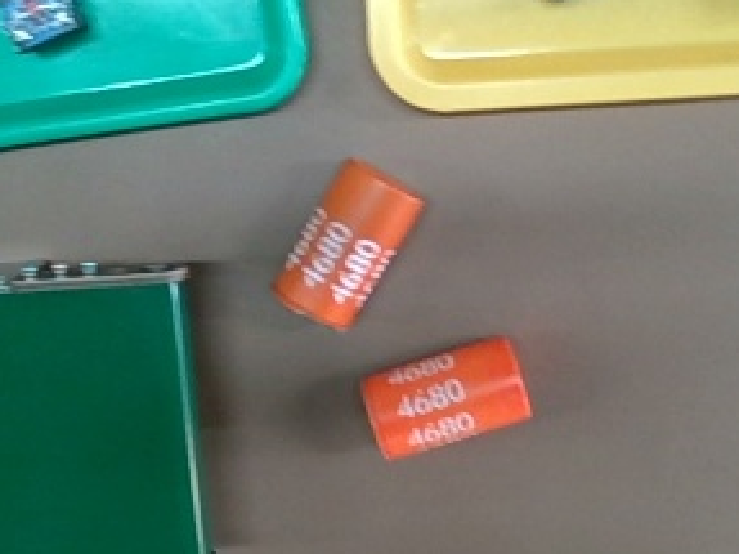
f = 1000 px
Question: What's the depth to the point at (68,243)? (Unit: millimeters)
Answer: The camera is 537 millimeters from the point at (68,243).

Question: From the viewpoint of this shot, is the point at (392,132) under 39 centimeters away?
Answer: No

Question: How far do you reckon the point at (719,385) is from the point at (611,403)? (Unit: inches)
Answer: Straight line: 2.4 inches.

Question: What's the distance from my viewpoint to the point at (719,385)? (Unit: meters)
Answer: It's roughly 0.558 meters from the lens.

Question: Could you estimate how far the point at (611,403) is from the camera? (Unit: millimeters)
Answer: Estimated at 560 millimeters.

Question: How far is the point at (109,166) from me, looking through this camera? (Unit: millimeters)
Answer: 528 millimeters from the camera.

